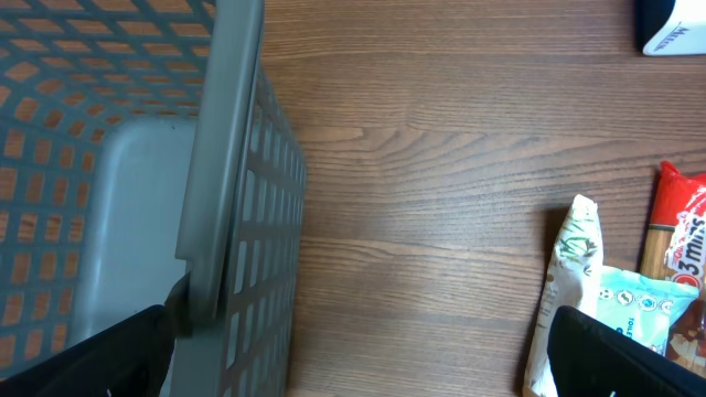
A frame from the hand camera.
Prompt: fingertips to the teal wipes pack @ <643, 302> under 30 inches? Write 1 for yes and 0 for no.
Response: 1

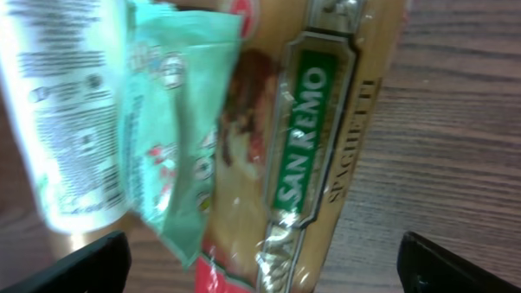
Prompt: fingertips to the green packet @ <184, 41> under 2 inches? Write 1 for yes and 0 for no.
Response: 0

